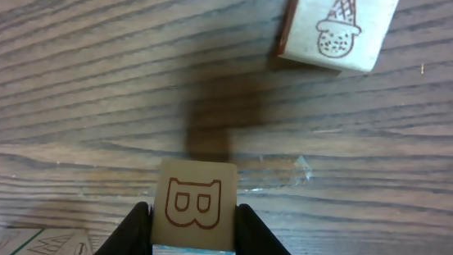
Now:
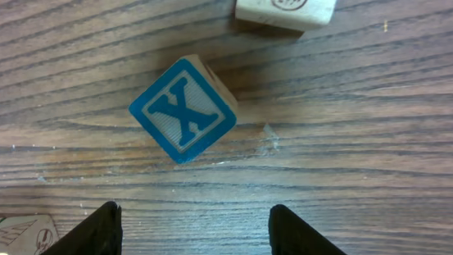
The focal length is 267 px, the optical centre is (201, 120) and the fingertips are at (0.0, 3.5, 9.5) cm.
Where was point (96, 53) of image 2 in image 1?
[141, 82]
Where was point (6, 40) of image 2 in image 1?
[61, 67]
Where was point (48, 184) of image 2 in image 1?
[87, 200]
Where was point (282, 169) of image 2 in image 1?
[314, 199]
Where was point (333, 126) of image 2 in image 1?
[367, 161]
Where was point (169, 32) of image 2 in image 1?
[212, 66]
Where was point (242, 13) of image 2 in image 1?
[288, 56]
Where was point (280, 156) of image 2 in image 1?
[313, 186]
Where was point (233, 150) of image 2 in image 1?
[266, 178]
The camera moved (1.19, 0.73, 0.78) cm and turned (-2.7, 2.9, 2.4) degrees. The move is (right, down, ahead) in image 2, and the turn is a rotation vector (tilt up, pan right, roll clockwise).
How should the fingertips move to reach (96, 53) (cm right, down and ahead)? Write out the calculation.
In image 1: (141, 82)
Lens distortion: small
Without the rotation = (141, 82) rotated by (2.7, -2.9, -2.4) degrees = (124, 71)
Disparity in x = 124 - 96 = 28 px
Pixels from centre = 124 - 201 = -77 px
Depth = (focal length * move right - pixels from centre * move ahead) / disparity = (267 * 1.19 - (-77) * 0.78) / 28 = (317.73 - (-60.06)) / 28 = 377.79 / 28 = 13.5 cm
Right of the camera = (x - centre x) * depth / focal length = (96 - 201) * 13.5 / 267 = -5.3 cm
Down from the camera = (y - centre y) * depth / focal length = (53 - 120) * 13.5 / 267 = -3.4 cm
Offset = (right, down, depth) - fingertips = (-5.3, -3.4, 13.5) - (0.0, 3.5, 9.5) = (-5.3, -6.9, 4.0) cm
Between the fingers? no
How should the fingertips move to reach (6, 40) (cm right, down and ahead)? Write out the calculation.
In image 1: (61, 67)
Lens distortion: small
Without the rotation = (61, 67) rotated by (2.7, -2.9, -2.4) degrees = (39, 59)
Disparity in x = 39 - 6 = 33 px
Pixels from centre = 39 - 201 = -162 px
Depth = (focal length * move right - pixels from centre * move ahead) / disparity = (267 * 1.19 - (-162) * 0.78) / 33 = (317.73 - (-126.36)) / 33 = 444.09 / 33 = 13.5 cm
Right of the camera: about -10.0 cm
Down from the camera: about -4.1 cm
Offset = (right, down, depth) - fingertips = (-10.0, -4.1, 13.5) - (0.0, 3.5, 9.5) = (-10.0, -7.6, 4.0) cm
Between the fingers? no
